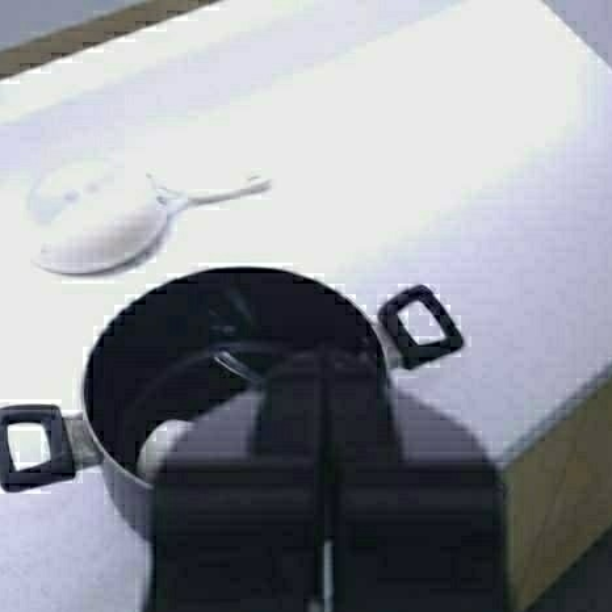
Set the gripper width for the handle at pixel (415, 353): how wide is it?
Maybe 4.9 cm.
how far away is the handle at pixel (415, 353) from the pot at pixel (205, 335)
That's roughly 19.0 cm.
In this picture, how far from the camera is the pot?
74.5 cm from the camera.
